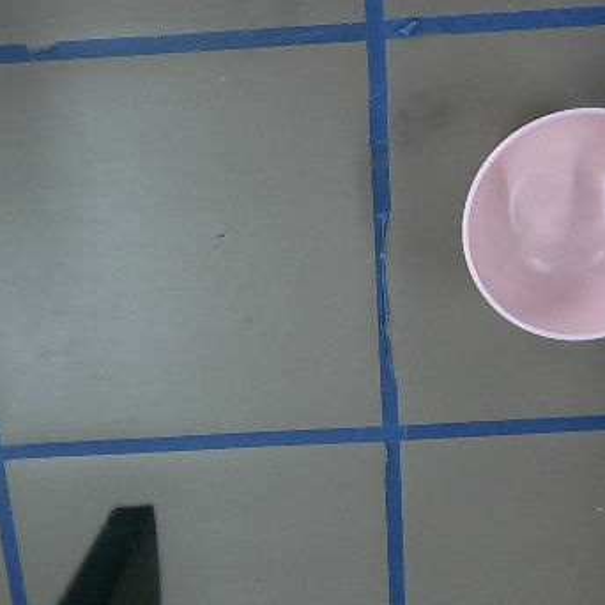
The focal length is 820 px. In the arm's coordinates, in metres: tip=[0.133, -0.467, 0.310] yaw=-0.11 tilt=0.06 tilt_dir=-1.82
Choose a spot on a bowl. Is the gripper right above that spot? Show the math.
Bowl: pixel (582, 209)
Where the gripper would land: (371, 236)
Gap right in the picture ≈ 0.118 m
Gap up in the picture ≈ 0.012 m
Picture right, in the arm's axes = (cos(yaw), sin(yaw)) = (cos(-0.11), sin(-0.11)) = (0.994, -0.110)
Picture up, in the arm's axes = (-sin(yaw), cos(yaw)) = (0.110, 0.994)
Move = gap right × picture right + gap up × picture up = 0.118 × (0.994, -0.110) + 0.012 × (0.110, 0.994) = (0.119, -0.001) m
Target = tip + move = (0.133, -0.467) + (0.119, -0.001) = (0.252, -0.468) m
Length of the move = √(0.119² + (-0.001)²) = 0.119 m
Lined up (within 0.02 m)? 0.119 ≥ 0.02, so no
